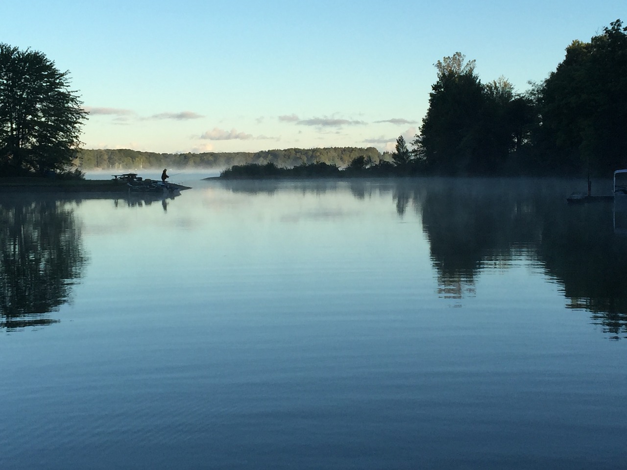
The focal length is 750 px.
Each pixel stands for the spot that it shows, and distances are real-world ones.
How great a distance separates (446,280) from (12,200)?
161 feet

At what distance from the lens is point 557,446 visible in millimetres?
5383

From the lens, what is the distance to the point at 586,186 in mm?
69375

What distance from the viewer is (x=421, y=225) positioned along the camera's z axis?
2669cm

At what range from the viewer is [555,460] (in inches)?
202

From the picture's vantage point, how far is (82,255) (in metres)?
18.7

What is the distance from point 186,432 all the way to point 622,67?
2523 inches

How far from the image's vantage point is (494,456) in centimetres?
523

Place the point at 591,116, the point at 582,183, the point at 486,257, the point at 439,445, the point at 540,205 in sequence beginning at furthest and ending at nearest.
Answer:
the point at 582,183 → the point at 591,116 → the point at 540,205 → the point at 486,257 → the point at 439,445

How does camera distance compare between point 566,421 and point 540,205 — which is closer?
point 566,421

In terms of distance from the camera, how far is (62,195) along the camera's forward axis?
6719 centimetres

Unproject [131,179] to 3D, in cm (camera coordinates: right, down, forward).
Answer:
(-1692, -511, 6956)

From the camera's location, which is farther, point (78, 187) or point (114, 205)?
point (78, 187)

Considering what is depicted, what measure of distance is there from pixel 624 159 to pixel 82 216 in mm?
49154

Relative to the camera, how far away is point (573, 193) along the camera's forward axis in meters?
44.1

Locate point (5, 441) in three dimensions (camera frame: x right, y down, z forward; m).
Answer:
(-2.33, 1.56, 5.68)

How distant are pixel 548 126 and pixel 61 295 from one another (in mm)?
68505

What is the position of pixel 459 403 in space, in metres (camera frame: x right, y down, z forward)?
(1.25, 1.44, 6.43)

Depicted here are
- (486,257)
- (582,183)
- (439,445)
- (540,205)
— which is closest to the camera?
(439,445)

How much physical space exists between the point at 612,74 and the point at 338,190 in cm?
2556

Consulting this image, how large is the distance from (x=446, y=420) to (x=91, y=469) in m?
2.72

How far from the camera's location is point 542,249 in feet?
62.5
